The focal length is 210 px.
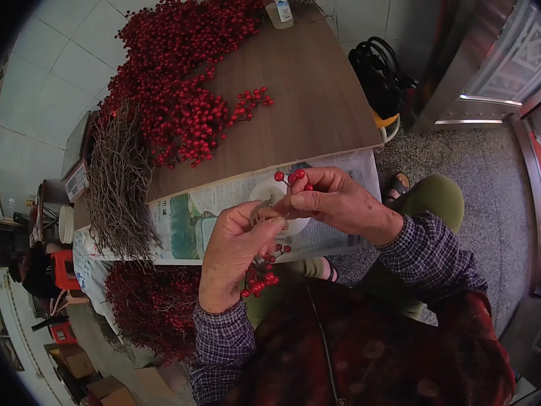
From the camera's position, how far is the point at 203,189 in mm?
433

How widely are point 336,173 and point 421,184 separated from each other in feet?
0.782

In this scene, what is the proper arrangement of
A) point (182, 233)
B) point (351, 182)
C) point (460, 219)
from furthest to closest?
point (182, 233) > point (460, 219) > point (351, 182)

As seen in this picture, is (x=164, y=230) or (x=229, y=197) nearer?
(x=229, y=197)

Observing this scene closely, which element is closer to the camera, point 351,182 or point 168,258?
point 351,182

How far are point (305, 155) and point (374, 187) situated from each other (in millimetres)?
134

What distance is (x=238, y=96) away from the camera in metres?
0.390

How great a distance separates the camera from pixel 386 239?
0.239m

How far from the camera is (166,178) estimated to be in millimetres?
457

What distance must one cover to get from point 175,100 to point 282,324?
21.67 inches

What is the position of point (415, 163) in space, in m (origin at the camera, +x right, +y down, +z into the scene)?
(0.622, -0.177, 0.731)

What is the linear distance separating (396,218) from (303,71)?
1.156 feet

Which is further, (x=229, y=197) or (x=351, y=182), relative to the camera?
(x=229, y=197)

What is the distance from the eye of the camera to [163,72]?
1.412 ft

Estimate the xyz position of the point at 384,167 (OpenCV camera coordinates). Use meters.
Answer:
(0.480, -0.153, 0.779)

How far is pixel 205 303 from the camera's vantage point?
235mm

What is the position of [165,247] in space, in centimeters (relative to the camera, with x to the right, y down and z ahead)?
(-25.5, 10.6, 44.8)

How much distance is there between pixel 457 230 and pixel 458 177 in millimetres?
652

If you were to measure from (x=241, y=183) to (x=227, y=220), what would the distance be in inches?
7.38

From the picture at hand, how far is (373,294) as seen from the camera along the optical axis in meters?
0.351

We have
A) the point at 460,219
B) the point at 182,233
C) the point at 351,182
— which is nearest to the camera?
the point at 351,182

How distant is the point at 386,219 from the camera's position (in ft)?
0.750

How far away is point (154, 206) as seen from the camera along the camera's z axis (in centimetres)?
47.7
